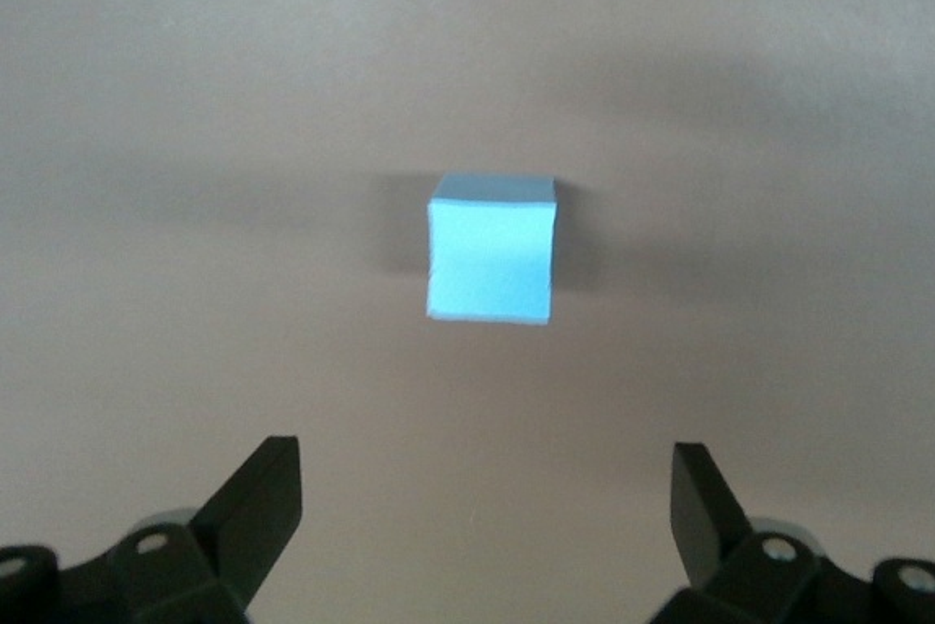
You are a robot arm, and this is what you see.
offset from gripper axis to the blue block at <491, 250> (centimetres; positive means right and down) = [-0.6, -4.6]
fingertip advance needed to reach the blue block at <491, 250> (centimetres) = 13.6
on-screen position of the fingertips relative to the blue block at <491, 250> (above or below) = below
